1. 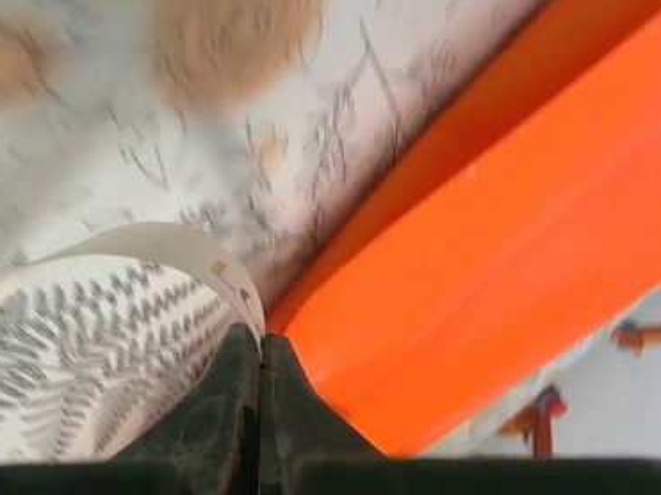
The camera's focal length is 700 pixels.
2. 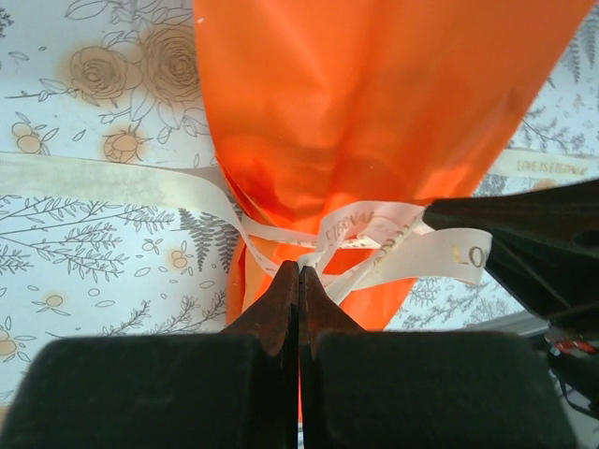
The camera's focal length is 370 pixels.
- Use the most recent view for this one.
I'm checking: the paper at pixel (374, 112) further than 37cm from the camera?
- No.
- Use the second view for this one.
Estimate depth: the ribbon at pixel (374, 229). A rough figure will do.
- 21cm.
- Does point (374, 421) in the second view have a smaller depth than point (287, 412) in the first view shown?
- Yes.
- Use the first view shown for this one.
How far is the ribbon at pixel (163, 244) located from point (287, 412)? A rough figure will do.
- 9cm.
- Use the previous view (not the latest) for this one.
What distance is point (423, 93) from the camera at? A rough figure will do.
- 22cm.
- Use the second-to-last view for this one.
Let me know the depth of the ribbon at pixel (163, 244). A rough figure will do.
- 18cm.
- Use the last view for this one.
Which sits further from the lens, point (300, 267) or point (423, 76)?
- Point (423, 76).
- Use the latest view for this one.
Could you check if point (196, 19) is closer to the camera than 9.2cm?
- No.
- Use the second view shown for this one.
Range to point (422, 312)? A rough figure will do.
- 37cm.
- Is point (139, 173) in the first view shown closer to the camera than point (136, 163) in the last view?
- Yes.
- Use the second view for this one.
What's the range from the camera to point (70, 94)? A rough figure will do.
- 19cm.
